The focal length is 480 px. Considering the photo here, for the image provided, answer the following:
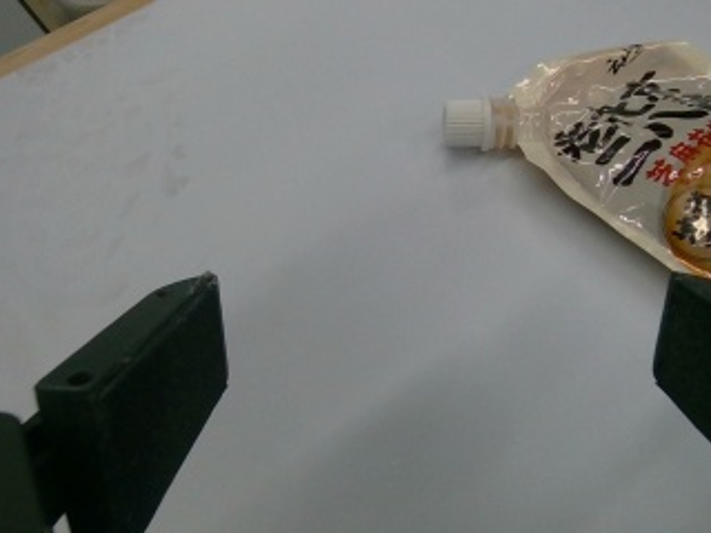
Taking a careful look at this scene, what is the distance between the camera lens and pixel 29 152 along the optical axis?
0.26m

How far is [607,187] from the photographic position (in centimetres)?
15.2

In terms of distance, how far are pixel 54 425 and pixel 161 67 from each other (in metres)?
0.27

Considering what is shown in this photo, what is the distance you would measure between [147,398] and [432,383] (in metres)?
0.09

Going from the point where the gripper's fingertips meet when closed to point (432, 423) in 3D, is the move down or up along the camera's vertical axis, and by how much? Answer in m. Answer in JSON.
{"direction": "down", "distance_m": 0.037}

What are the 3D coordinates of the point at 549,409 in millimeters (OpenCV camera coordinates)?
(54, 40, 130)

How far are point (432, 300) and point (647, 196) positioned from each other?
7.5cm

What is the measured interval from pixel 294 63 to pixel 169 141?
0.244 ft

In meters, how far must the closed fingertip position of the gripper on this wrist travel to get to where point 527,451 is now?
0.05

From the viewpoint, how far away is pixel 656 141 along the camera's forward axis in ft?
0.50

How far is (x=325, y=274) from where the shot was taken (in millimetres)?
174

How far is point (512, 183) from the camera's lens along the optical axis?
176 mm

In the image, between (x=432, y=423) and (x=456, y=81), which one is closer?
(x=432, y=423)

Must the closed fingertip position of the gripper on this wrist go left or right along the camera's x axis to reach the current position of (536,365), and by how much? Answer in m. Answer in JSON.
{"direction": "right", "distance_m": 0.036}

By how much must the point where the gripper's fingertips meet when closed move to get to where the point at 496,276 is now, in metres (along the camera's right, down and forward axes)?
(0.030, -0.004, 0.044)

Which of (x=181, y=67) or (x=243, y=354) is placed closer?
(x=243, y=354)

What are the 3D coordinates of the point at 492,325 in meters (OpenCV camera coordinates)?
(0.043, 0.018, 0.148)

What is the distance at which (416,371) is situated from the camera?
14.6 cm

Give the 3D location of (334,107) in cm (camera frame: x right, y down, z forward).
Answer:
(-1.0, -7.4, 22.5)

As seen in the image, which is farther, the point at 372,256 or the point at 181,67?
the point at 181,67

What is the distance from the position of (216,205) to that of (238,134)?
0.04m

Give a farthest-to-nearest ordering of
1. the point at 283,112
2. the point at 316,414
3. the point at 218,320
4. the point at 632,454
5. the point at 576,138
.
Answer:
the point at 283,112, the point at 576,138, the point at 316,414, the point at 632,454, the point at 218,320

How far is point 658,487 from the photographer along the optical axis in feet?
0.37

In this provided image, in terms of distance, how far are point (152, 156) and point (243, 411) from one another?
0.468ft

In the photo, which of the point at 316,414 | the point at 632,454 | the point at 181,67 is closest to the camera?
the point at 632,454

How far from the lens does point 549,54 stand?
210 mm

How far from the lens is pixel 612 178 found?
153mm
